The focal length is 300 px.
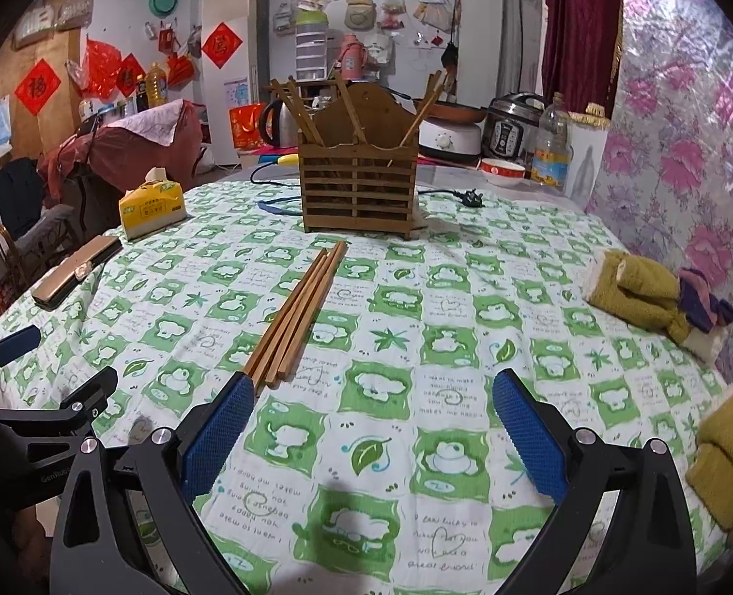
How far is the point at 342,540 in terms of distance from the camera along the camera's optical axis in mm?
104

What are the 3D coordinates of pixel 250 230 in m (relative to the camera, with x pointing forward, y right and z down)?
(0.382, -0.161, -0.092)

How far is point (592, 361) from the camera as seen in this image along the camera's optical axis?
193 mm

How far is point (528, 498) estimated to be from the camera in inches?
4.54

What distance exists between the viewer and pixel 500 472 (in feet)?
0.431

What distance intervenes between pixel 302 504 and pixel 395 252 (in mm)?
274

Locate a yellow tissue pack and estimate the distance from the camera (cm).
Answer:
[151, 207], 37.3 cm

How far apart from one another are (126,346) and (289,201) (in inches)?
14.43

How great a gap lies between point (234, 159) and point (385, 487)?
2.842m

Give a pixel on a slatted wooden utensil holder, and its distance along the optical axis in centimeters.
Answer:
[357, 187], 34.6 centimeters

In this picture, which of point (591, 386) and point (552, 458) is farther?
point (591, 386)

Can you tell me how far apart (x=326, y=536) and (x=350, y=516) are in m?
0.016

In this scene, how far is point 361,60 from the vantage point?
5.312 ft

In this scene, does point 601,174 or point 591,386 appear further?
point 601,174

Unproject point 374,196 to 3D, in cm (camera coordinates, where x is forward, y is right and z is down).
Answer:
(34.8, 0.9, -12.2)

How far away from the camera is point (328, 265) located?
306 millimetres

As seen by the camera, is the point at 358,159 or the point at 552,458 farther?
the point at 358,159

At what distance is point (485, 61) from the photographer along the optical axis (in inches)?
60.71

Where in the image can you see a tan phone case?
[76,271]

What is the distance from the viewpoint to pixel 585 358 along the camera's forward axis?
0.644 ft
